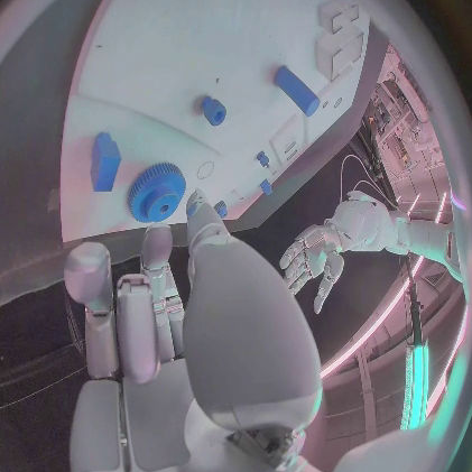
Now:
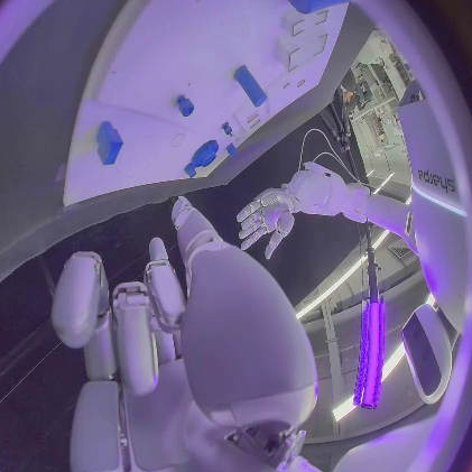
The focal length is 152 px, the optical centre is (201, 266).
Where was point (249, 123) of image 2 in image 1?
[286, 154]
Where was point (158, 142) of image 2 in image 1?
[180, 170]
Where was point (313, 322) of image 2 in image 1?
[347, 372]
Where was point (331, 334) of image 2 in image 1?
[367, 384]
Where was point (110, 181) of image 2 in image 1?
[120, 216]
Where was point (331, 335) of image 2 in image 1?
[366, 386]
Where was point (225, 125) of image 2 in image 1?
[261, 154]
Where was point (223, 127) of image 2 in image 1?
[258, 157]
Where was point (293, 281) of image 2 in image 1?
[329, 330]
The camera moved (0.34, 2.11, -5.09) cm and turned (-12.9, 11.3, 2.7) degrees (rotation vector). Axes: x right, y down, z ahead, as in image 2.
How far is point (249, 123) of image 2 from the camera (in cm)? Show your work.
Same point in image 1: (286, 154)
Lens distortion: too large to triangulate
Depth by eye ~ 25.0 cm
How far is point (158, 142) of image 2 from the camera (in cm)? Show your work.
Same point in image 1: (180, 170)
Lens distortion: too large to triangulate
Depth by eye ~ 16.6 cm
